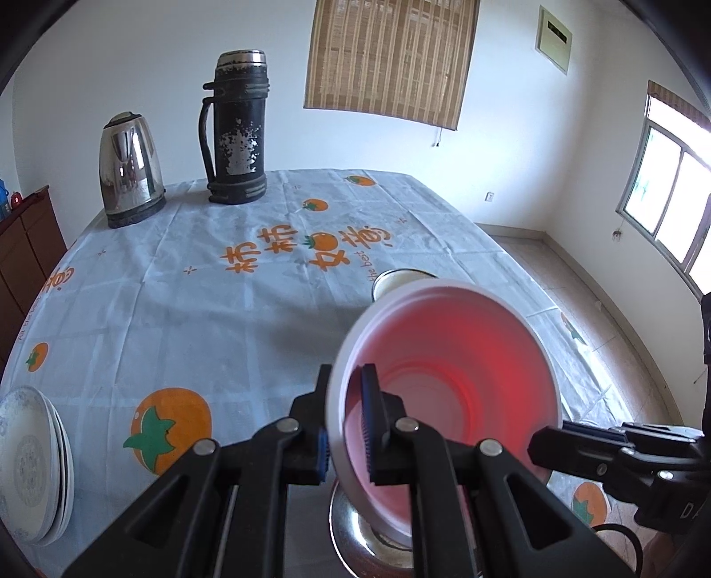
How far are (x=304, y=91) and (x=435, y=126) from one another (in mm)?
1007

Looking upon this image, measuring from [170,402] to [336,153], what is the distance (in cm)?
186.9

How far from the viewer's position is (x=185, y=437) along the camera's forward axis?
0.616ft

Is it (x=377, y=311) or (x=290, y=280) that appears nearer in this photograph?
(x=377, y=311)

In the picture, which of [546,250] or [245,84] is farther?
[546,250]

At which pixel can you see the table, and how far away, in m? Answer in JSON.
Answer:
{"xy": [178, 289], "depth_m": 0.314}

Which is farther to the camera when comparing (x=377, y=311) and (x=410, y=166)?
(x=410, y=166)

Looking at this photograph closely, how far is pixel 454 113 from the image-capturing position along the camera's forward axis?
1.598m

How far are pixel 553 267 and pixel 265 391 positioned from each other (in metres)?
3.138

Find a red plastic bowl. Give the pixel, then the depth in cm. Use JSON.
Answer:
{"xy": [449, 383], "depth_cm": 14.7}

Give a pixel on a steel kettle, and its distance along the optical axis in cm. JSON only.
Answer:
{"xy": [131, 169], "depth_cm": 38.1}

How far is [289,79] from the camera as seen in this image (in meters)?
1.237

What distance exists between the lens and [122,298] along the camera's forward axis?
28.8cm

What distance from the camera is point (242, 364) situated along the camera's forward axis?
0.254 metres

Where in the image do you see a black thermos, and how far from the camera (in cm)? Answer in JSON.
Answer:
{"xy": [236, 129], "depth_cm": 40.7}

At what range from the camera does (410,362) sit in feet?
0.476

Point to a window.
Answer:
(667,196)

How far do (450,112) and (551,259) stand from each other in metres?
2.008

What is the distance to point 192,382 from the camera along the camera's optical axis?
0.750 ft

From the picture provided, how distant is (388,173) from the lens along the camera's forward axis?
78.7 centimetres

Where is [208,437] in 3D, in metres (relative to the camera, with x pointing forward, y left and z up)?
(0.194, 0.121, -0.116)

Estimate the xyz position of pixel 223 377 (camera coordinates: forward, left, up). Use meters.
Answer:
(0.239, 0.121, -0.072)
